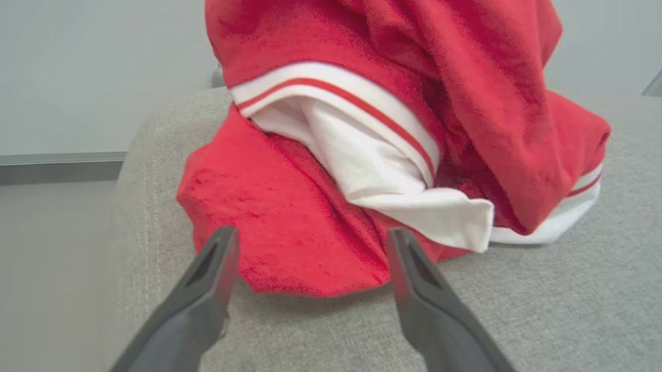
Please report the distance between the lens and the spot at <38, 22>.
A. 37.1 inches
B. 78.1 inches
C. 164.4 inches
D. 17.7 inches
-> D.
For this image, determine the depth of the spot at <112, 105>.
A. 21.7 inches
B. 32.5 inches
C. 14.5 inches
D. 9.7 inches
-> A.
Tell me the distance from the camera to the spot at <204, 83>.
A. 33.7 inches
B. 22.8 inches
C. 15.5 inches
-> B.
